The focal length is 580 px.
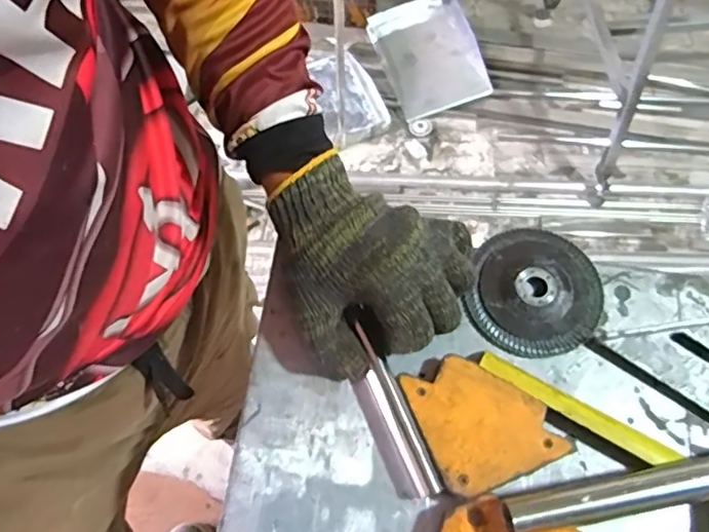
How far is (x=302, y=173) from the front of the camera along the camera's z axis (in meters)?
0.38

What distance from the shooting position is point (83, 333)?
346 mm

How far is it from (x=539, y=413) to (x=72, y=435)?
319mm

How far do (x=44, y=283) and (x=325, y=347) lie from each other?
0.544ft

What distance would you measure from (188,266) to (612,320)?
0.32 meters

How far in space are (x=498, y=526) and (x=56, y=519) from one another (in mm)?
309

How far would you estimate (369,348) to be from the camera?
39.2 centimetres

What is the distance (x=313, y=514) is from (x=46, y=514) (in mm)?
198

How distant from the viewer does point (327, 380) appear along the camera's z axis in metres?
0.40

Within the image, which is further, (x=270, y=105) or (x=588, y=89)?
(x=588, y=89)

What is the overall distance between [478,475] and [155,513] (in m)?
0.72

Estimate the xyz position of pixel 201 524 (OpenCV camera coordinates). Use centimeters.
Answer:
(-23.9, 40.3, 90.4)

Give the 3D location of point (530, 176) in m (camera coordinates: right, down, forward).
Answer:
(0.430, -0.219, 1.430)

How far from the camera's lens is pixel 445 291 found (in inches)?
14.82

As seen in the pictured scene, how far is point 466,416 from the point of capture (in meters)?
0.37

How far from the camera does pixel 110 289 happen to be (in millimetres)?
341

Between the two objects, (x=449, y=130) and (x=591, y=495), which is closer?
(x=591, y=495)

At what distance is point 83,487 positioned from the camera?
17.27 inches

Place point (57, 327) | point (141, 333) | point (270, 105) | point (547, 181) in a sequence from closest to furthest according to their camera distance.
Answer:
point (57, 327)
point (270, 105)
point (141, 333)
point (547, 181)

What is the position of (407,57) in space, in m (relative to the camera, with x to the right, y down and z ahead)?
(0.139, -0.547, 1.528)

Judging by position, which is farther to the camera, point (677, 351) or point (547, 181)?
point (547, 181)

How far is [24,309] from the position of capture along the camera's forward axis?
0.28 metres

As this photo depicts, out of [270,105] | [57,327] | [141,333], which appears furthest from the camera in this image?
[141,333]
